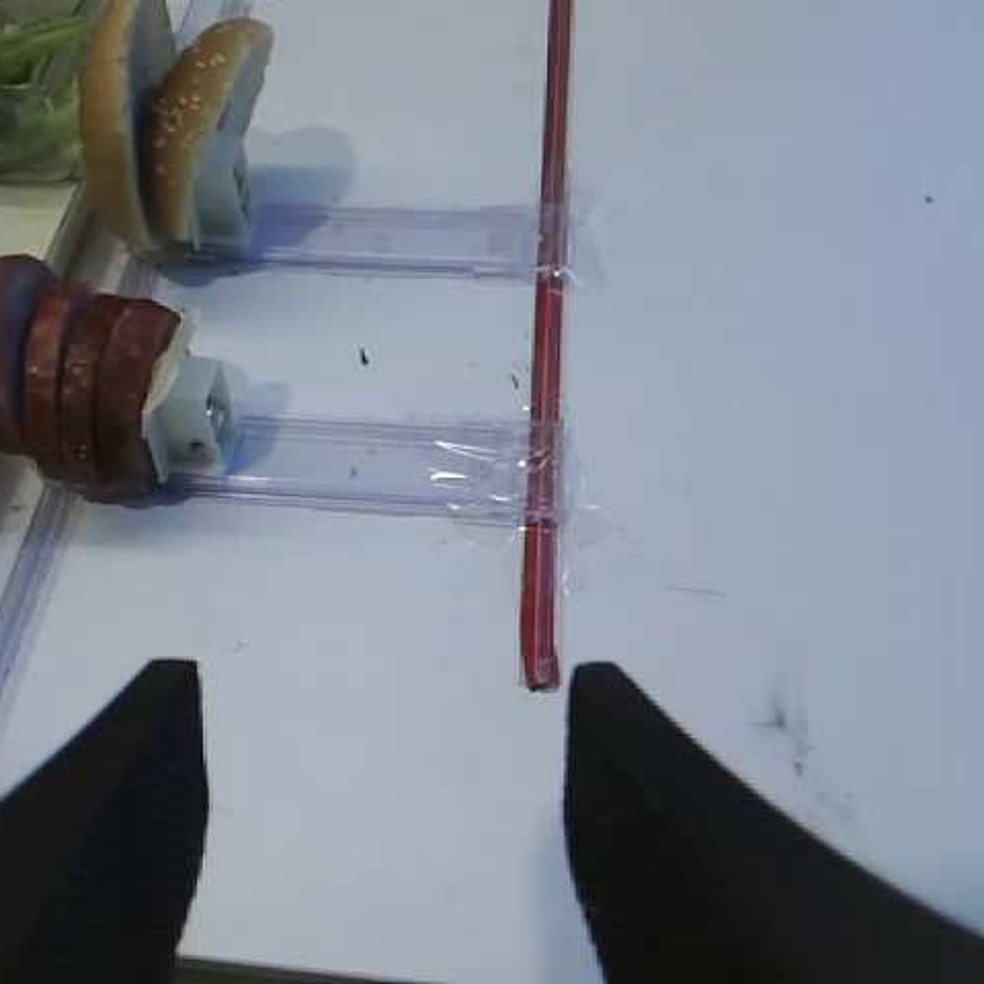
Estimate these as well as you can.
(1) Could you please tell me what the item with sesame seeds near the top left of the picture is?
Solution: A burger bun
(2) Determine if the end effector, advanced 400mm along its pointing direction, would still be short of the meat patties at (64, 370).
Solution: No.
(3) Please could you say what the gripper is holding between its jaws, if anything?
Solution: Nothing, the gripper is open and empty
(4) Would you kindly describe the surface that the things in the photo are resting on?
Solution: They are on a flat white surface with a few small dark marks and specks.
